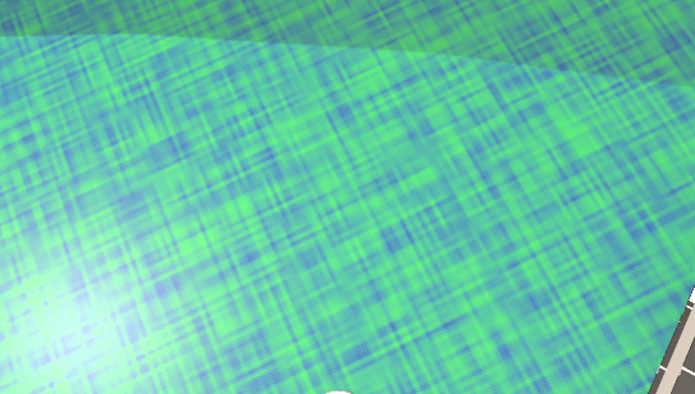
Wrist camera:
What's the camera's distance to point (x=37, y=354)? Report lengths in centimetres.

21.6

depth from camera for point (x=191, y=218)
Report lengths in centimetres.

22.6

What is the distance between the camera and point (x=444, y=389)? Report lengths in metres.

0.205

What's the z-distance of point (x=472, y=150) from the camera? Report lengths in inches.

8.9

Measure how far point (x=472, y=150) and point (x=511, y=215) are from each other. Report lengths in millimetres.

29

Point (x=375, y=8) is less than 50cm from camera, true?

Yes

